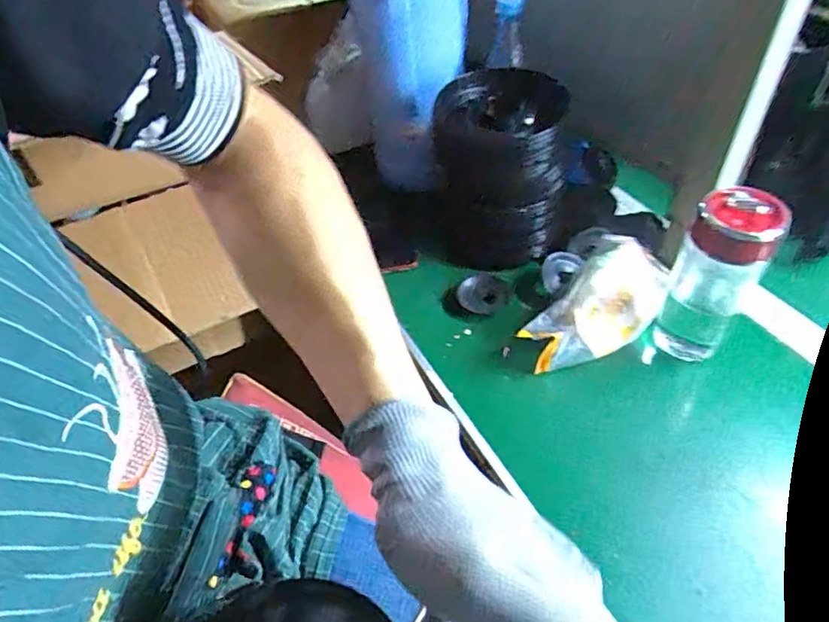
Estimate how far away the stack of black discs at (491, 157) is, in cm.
65.4
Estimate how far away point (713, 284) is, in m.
0.491
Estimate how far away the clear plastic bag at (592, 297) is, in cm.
59.3
